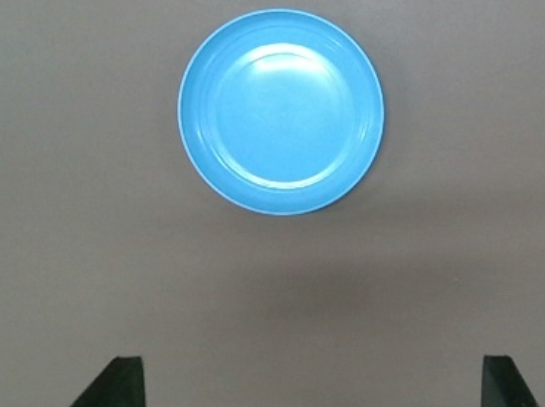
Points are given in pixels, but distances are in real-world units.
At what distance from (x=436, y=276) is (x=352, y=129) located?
0.577ft

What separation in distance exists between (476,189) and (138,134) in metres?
0.344

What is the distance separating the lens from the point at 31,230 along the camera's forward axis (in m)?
0.633

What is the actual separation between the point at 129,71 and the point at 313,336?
33.0cm

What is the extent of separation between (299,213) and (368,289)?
113mm

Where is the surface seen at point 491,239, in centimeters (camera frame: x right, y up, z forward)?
(22.2, -3.8, 56.3)

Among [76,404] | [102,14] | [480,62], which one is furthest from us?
[102,14]

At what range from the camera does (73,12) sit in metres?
0.577

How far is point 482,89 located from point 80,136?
405mm

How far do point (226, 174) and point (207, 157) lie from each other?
2.5cm

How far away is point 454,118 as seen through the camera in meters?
0.543

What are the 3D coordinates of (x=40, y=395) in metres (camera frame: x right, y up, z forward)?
(-0.246, -0.206, 0.674)

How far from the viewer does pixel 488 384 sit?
0.462ft

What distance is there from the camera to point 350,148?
553 mm

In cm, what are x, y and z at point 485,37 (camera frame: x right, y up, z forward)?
(20.5, 16.0, 52.2)

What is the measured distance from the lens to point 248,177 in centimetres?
57.7

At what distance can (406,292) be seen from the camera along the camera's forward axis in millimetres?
588

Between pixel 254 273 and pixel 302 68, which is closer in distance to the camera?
pixel 302 68

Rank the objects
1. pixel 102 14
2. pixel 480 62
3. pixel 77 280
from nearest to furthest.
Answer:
1. pixel 480 62
2. pixel 102 14
3. pixel 77 280

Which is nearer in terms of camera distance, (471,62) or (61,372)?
(471,62)

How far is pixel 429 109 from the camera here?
54.5cm

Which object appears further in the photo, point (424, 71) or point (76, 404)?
point (424, 71)

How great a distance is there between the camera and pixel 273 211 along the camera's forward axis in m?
0.567
